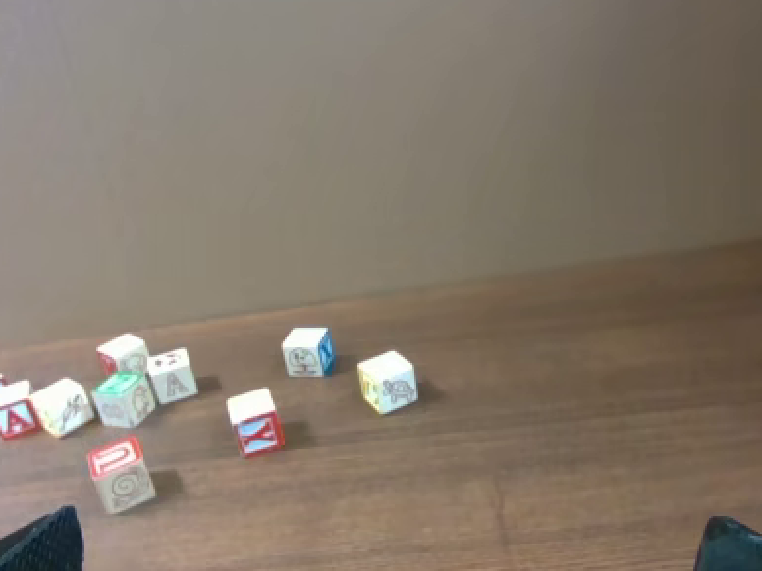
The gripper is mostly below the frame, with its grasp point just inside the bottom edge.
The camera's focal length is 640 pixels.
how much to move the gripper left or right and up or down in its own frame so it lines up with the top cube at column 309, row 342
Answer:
Left 6.5 cm, down 15.9 cm.
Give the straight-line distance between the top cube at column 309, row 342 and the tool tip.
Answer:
Roughly 41.6 cm.
